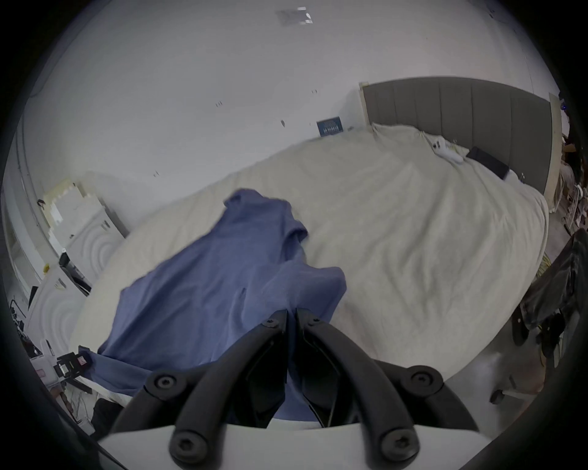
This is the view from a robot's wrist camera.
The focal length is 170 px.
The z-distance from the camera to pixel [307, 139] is 108.1 cm.
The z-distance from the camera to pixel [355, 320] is 19.4 cm.
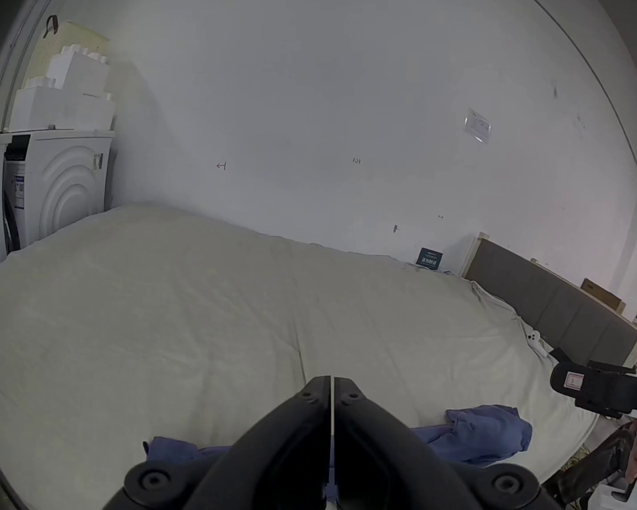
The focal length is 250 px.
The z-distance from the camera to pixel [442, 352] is 60.3 cm.
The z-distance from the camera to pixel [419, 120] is 119.1 cm.
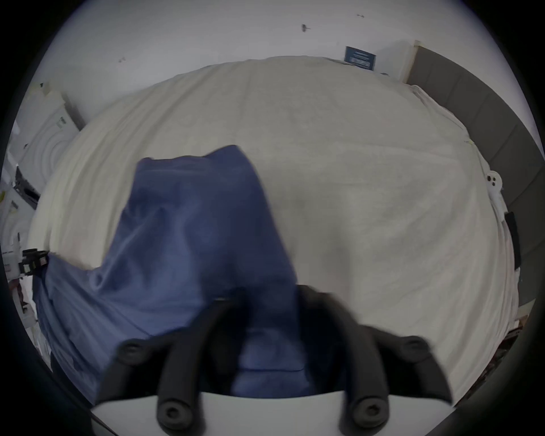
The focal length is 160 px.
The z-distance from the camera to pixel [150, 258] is 11.6 cm.
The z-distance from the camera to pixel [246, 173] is 14.2 cm.
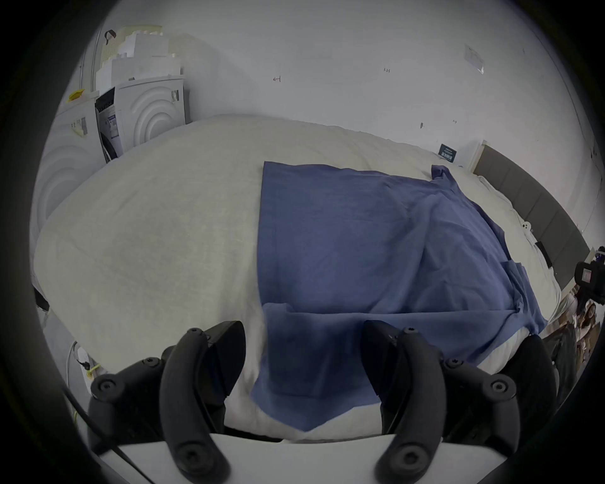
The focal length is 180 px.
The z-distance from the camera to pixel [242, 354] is 9.9 cm.
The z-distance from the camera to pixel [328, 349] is 11.7 cm.
